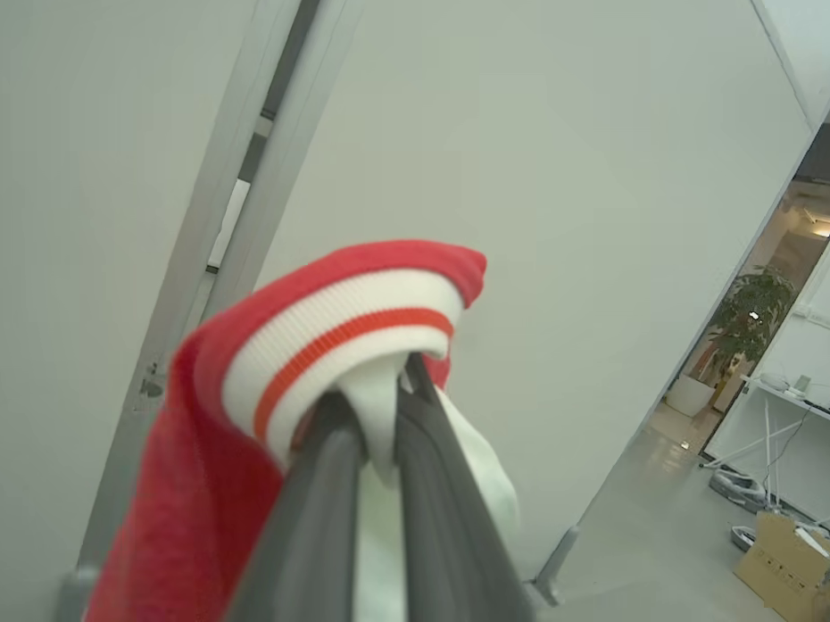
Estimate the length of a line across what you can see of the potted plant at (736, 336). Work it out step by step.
Actual size ≈ 138.0 cm
Endpoints: (689, 415), (777, 269)
Size in pixels = √((777 − 689)² + (415 − 269)²) = 170 px
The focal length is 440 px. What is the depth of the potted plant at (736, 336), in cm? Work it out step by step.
Distance = focal length × actual size ÷ size in pixels = 440 × 138.0 ÷ 170 = 357.2 cm
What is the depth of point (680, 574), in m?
1.52
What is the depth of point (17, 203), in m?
0.33
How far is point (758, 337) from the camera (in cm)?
335.6
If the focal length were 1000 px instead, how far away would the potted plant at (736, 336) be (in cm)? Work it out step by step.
Distance = focal length × actual size ÷ size in pixels = 1000 × 138.0 ÷ 170 = 811.8 cm
